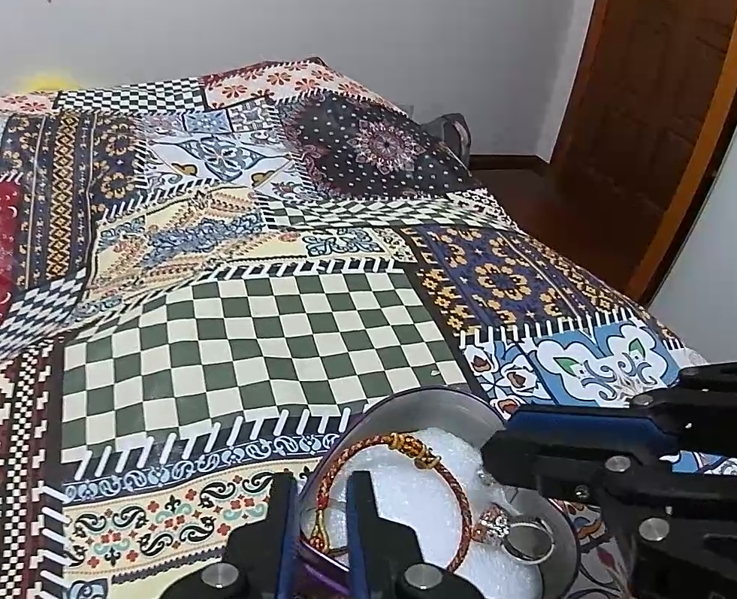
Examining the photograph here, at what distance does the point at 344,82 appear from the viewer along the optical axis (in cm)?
72.2

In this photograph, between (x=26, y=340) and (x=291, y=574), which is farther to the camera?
(x=26, y=340)

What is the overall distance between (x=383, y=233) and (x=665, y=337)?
0.786 feet

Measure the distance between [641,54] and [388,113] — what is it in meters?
1.52

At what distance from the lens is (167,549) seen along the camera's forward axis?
139mm

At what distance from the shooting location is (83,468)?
15.9cm

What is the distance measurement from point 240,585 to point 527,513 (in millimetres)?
116

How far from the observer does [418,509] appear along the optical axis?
14.8cm

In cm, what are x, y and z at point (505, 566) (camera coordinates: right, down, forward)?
(4.9, 8.9, 13.4)

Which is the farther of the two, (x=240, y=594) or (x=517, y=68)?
(x=517, y=68)

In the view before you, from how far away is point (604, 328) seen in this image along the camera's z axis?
301 mm

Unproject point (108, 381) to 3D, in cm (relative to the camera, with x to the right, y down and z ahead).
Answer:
(-12.2, 3.6, 19.0)

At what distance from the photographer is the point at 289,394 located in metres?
0.20

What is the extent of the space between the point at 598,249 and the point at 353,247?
178.2cm

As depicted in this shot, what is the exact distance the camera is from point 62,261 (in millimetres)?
387

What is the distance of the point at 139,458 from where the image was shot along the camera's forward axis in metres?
0.17

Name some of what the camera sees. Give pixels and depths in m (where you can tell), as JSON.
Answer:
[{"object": "patchwork bed cover", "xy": [248, 331], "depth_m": 0.229}, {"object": "plain silver ring", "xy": [533, 543]}, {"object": "jewelled silver ring", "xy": [496, 526]}, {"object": "round purple-rimmed metal tin", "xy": [425, 404], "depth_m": 0.184}, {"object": "wooden door", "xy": [669, 60]}, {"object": "red-and-gold braided bracelet", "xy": [463, 500]}]

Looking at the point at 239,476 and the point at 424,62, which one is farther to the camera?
the point at 424,62
